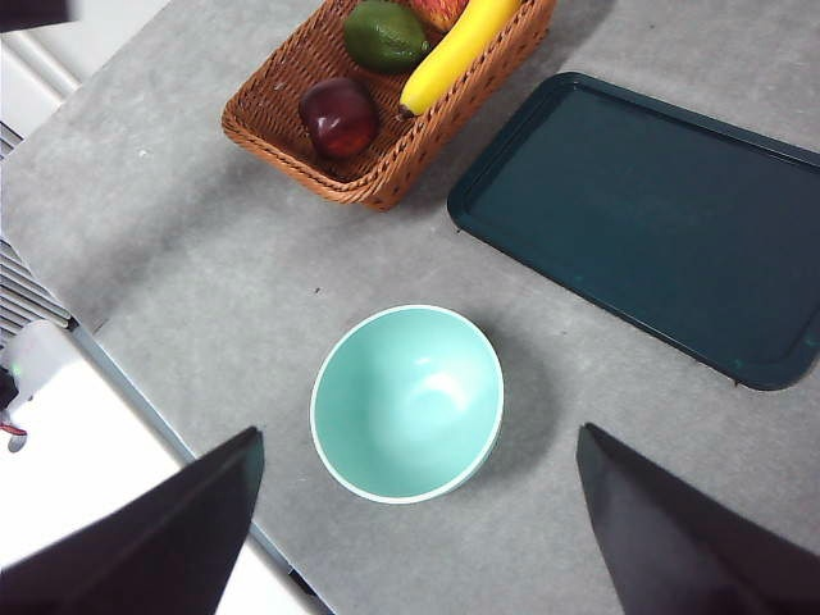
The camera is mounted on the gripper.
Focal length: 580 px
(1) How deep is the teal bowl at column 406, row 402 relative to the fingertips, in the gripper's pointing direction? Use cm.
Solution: about 23 centimeters
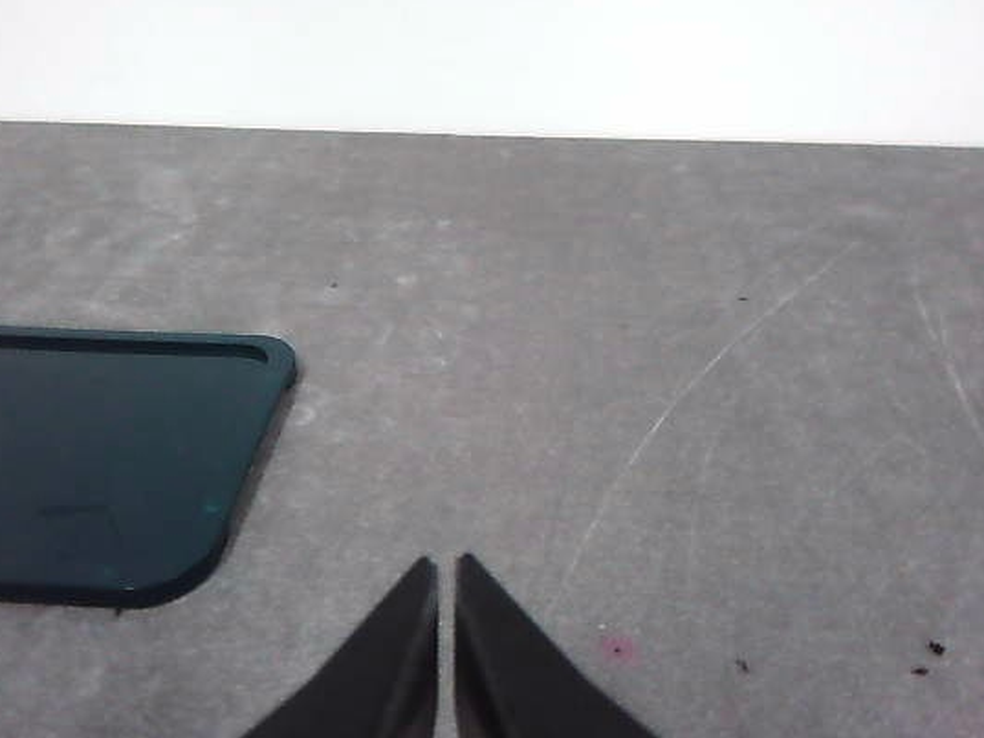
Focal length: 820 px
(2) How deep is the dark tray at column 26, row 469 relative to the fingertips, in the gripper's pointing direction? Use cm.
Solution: about 18 centimeters
